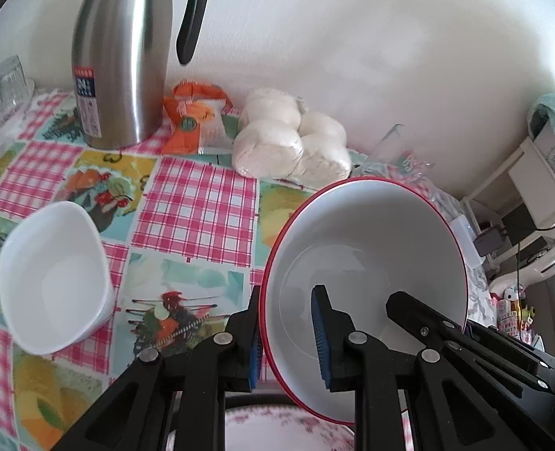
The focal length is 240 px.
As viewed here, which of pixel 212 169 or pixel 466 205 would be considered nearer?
pixel 212 169

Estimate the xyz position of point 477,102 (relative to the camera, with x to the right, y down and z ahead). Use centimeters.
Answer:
(42.2, -26.8, 33.5)

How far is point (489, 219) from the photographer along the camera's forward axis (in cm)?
59.9

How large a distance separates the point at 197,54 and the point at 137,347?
1.348 feet

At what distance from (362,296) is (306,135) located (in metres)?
0.209

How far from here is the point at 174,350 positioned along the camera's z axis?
176 millimetres

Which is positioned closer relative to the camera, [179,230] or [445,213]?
[179,230]

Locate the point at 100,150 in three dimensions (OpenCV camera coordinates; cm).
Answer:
(-23.6, -10.0, 24.9)

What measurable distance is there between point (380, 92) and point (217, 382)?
0.470 m

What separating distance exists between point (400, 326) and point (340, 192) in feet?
0.293

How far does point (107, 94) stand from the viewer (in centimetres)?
19.1

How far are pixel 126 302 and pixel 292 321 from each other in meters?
0.153

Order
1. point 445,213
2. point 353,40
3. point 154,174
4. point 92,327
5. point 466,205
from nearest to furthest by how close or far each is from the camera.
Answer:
point 92,327 → point 154,174 → point 353,40 → point 445,213 → point 466,205

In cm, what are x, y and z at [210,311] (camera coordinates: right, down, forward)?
(-6.1, 7.8, 20.6)

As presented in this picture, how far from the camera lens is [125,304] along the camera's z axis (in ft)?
0.589

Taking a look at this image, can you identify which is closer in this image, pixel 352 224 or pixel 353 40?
pixel 352 224

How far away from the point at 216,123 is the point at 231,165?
0.195ft

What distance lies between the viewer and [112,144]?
24.8 centimetres

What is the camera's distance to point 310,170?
11.51 inches

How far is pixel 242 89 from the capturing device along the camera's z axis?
1.223 ft

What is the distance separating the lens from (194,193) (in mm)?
262

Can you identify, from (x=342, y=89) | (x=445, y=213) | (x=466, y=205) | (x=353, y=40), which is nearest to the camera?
(x=353, y=40)

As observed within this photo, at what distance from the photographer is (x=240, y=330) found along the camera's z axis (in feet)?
0.271
